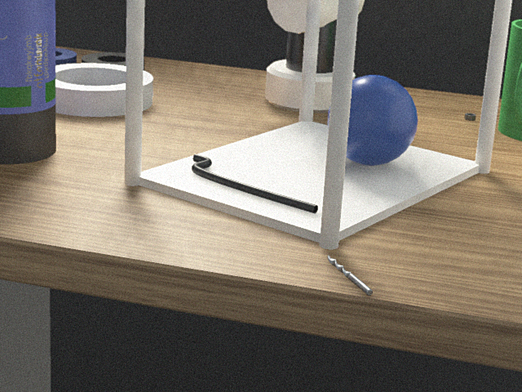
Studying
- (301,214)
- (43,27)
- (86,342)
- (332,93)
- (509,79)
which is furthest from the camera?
(86,342)

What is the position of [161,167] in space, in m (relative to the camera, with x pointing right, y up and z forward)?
(-0.076, 0.022, 0.825)

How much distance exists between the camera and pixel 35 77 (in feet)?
2.693

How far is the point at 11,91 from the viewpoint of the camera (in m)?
0.814

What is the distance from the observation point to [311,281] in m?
0.653

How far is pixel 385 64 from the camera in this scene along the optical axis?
135.6cm

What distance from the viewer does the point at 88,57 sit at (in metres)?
1.116

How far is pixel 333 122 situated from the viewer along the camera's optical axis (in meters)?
0.677

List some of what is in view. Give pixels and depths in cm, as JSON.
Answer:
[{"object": "ball", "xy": [379, 121], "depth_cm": 81.7}]

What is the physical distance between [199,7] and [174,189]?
0.663 m

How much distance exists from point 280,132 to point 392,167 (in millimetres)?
120

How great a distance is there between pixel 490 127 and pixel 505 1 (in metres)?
0.101

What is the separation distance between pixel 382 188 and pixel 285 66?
0.283 m

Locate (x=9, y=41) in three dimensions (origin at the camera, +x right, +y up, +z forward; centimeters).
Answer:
(-18.7, 11.5, 80.1)

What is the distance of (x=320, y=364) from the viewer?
151.1cm

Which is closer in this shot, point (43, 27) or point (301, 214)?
point (301, 214)

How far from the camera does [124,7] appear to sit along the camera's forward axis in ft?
4.689
